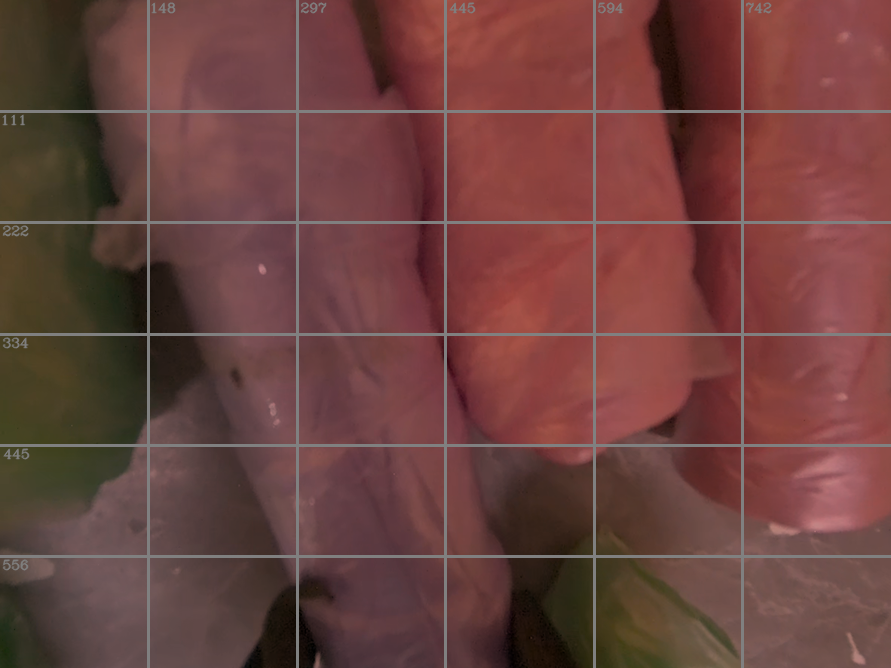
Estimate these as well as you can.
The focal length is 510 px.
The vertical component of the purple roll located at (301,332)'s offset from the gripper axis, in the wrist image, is 2.3 in up.
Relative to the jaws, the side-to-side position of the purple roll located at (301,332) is 0.5 in left.
